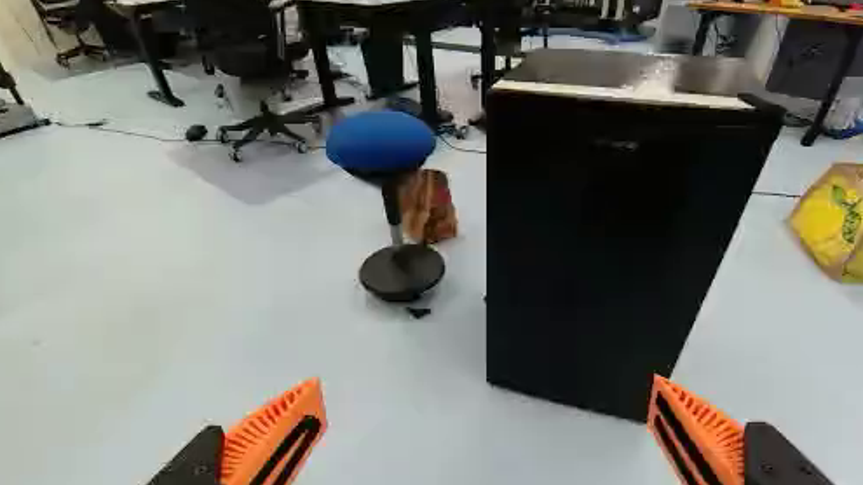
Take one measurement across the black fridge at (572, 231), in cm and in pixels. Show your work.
Actual size ≈ 44.6 cm
Endpoints: (486, 224), (728, 244)
Apparent size = sqrt((728 - 486)^2 + (244 - 224)^2) = 243 px
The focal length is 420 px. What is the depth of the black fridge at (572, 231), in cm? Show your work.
Distance from the camera = focal length * actual size / apparent size = 420 * 44.6 / 243 = 77.1 cm
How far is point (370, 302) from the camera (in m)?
1.471
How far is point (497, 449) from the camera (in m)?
1.037
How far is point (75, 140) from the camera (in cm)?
282.4
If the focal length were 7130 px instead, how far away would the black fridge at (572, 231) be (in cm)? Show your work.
Distance from the camera = focal length * actual size / apparent size = 7130 * 44.6 / 243 = 1308.6 cm
